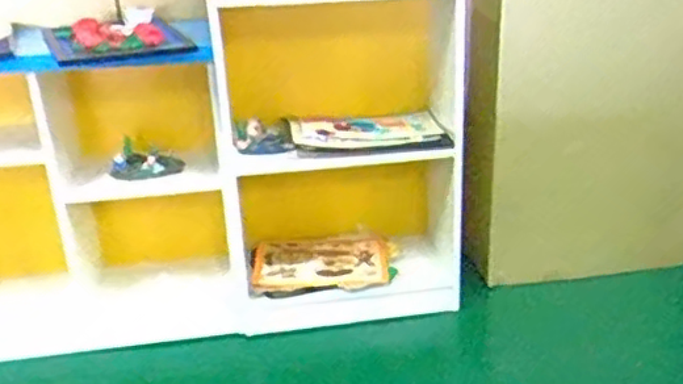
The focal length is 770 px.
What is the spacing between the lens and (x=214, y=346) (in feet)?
6.902

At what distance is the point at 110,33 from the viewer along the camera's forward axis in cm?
191.0

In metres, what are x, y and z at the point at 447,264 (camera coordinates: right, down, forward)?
(0.320, 0.220, 2.283)

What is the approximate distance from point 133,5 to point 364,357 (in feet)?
3.762

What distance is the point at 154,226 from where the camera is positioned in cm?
225.9

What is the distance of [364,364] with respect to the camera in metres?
2.053

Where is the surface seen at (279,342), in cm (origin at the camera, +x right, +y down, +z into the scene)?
(-16.9, 41.4, 210.5)

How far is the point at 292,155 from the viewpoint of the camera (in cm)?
206.2

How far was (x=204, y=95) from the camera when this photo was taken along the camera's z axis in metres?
2.077

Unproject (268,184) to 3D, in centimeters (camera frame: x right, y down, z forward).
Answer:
(-23.5, -2.2, 252.8)

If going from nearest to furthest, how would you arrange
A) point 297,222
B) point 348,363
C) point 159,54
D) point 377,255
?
point 159,54 → point 348,363 → point 377,255 → point 297,222

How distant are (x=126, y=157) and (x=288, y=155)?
0.447 m

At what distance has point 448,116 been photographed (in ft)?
6.897

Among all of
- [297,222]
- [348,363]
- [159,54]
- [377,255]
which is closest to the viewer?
[159,54]

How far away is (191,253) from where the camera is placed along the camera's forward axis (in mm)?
2214

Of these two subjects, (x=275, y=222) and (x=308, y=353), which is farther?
(x=275, y=222)

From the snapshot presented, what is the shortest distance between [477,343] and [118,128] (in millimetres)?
1179

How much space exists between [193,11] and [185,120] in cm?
30.2

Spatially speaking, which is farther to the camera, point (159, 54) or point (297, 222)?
point (297, 222)

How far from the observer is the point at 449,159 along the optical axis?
2.088 metres

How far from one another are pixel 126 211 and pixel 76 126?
0.313 meters

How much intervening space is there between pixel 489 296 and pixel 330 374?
1.812 feet

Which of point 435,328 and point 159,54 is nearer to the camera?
point 159,54
